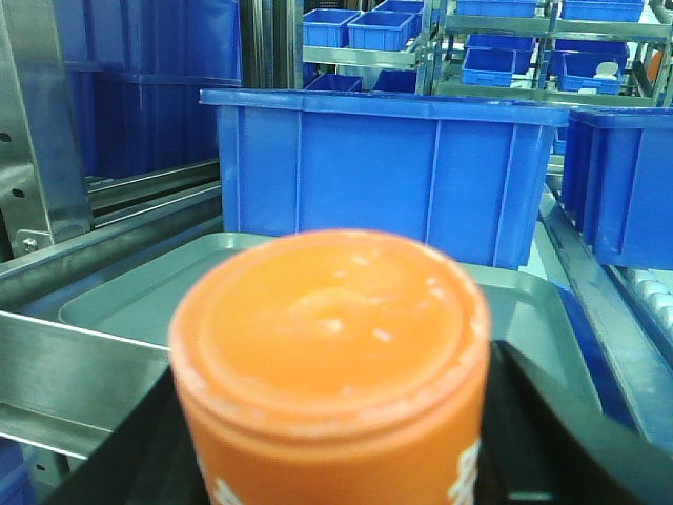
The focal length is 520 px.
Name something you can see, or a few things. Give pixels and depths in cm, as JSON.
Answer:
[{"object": "blue bin", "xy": [379, 174], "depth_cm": 51.9}, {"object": "shallow silver tray", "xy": [138, 289], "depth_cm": 43.5}, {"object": "orange capacitor", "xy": [331, 359], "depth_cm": 7.3}]

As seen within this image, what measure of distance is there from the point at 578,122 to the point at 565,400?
64.6cm

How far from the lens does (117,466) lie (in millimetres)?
75

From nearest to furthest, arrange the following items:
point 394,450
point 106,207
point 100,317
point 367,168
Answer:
point 394,450
point 100,317
point 367,168
point 106,207

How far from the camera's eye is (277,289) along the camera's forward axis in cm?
8.5

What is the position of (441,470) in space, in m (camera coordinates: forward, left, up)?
(0.073, -0.015, -0.033)

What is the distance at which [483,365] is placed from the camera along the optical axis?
7.6 centimetres

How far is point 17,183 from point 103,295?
139mm

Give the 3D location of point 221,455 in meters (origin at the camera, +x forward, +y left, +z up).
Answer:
(0.071, 0.016, -0.030)

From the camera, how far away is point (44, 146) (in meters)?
0.449

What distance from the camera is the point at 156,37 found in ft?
2.588

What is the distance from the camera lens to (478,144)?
18.93 inches

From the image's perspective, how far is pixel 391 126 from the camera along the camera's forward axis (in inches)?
19.61

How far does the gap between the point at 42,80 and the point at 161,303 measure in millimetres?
211

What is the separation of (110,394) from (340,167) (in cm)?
29.8

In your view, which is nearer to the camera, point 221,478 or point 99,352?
point 221,478

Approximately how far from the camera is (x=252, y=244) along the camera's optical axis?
564mm

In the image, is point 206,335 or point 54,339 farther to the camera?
point 54,339
